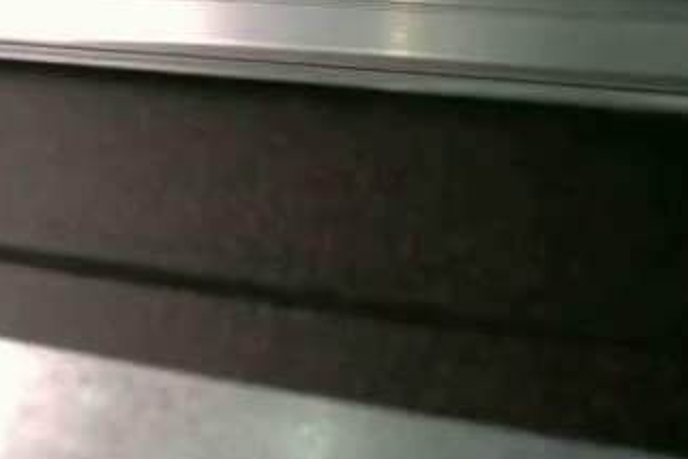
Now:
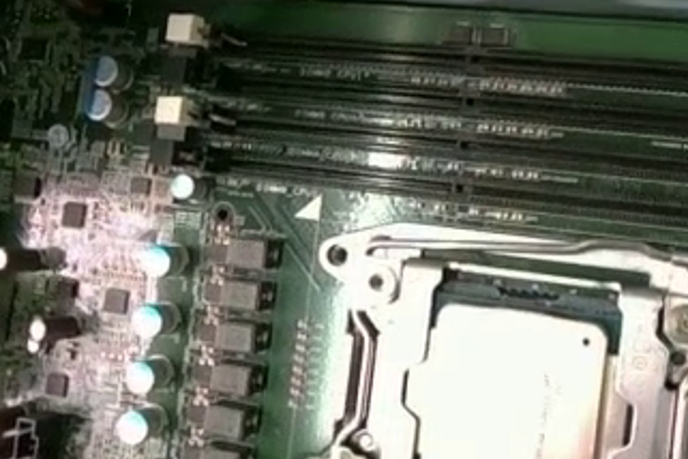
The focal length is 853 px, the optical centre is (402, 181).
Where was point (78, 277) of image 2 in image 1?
out of view
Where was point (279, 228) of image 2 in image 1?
out of view
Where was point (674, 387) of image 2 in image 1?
out of view
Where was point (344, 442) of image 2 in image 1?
out of view
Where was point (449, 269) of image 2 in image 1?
out of view
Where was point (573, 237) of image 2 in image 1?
out of view
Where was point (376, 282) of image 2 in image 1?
out of view
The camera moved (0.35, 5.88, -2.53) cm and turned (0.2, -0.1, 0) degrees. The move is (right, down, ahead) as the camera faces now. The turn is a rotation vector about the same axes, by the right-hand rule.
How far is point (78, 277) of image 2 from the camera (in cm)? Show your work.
In image 1: out of view, so can't triangulate
Estimated depth ~ 22.5 cm
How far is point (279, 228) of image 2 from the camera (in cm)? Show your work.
In image 1: out of view, so can't triangulate
Estimated depth ~ 21.2 cm
